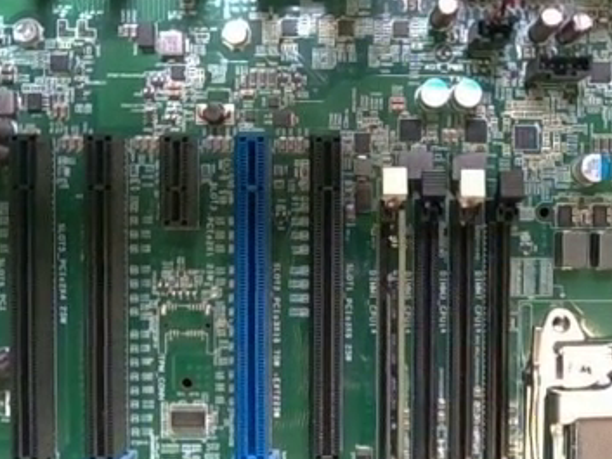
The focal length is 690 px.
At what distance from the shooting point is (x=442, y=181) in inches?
7.02

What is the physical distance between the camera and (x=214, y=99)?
19.8 centimetres

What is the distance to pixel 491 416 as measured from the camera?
192mm

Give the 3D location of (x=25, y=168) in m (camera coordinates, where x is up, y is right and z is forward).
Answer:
(0.016, -0.076, 0.192)

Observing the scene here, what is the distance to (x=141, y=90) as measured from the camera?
7.82 inches

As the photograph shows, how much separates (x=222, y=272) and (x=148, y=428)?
0.050m

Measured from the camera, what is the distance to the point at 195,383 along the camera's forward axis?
0.197 metres

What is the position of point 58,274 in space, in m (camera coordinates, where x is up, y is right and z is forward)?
(-0.013, -0.070, 0.199)

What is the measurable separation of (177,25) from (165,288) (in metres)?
0.075

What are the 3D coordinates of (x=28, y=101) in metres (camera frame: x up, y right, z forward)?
(0.036, -0.078, 0.199)

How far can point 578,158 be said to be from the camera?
0.631ft

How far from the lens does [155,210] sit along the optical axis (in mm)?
198

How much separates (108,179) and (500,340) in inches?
4.69

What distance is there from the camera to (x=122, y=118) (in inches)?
7.83

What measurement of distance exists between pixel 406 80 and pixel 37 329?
125mm

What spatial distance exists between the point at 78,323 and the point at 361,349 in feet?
0.264

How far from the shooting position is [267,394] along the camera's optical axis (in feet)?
0.633

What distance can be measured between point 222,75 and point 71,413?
105mm
